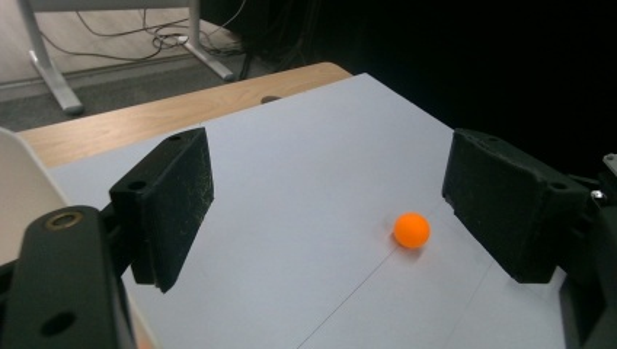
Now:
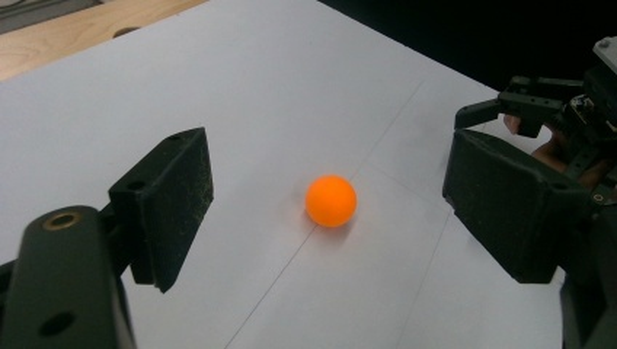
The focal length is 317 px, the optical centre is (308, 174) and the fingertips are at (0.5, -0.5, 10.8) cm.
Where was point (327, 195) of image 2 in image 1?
[409, 225]
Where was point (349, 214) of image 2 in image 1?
[424, 240]
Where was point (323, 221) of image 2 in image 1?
[405, 242]
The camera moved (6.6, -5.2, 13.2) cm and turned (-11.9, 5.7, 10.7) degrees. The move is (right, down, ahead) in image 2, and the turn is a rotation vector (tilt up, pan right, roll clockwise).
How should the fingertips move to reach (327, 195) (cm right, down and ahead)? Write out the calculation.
Match in image 1: (409, 225)
Lens distortion: small
Corrected for the turn = (409, 225) rotated by (11.9, -5.7, -10.7) degrees = (376, 142)
Shift in y = 142 - 195 = -53 px
Pixels from centre = 142 - 174 = -32 px
Depth = (focal length * move down - pixels from centre * move ahead) / shift = (317 * (-5.2) - (-32) * 13.2) / (-53) = (-1648.4 - (-422.4)) / (-53) = -1226 / (-53) = 23.1 cm
Right of the camera = (x - centre x) * depth / focal length = (327 - 308) * 23.1 / 317 = 1.4 cm
Down from the camera = (y - centre y) * depth / focal length = (195 - 174) * 23.1 / 317 = 1.5 cm
Offset = (right, down, depth) - fingertips = (1.4, 1.5, 23.1) - (0.5, -0.5, 10.8) = (0.9, 2.0, 12.3) cm
Is that point where the fingertips would close? no
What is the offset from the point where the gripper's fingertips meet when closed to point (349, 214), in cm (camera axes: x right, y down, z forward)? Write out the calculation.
Match in image 1: (424, 240)
Lens distortion: small
Corrected for the turn = (424, 240) rotated by (11.9, -5.7, -10.7) degrees = (392, 154)
Shift in y = 154 - 214 = -60 px
Pixels from centre = 154 - 174 = -20 px
Depth = (focal length * move down - pixels from centre * move ahead) / shift = (317 * (-5.2) - (-20) * 13.2) / (-60) = (-1648.4 - (-264)) / (-60) = -1384.4 / (-60) = 23.1 cm
Right of the camera = (x - centre x) * depth / focal length = (349 - 308) * 23.1 / 317 = 3.0 cm
Down from the camera = (y - centre y) * depth / focal length = (214 - 174) * 23.1 / 317 = 2.9 cm
Offset = (right, down, depth) - fingertips = (3.0, 2.9, 23.1) - (0.5, -0.5, 10.8) = (2.5, 3.4, 12.3) cm
Is that point where the fingertips would close? no
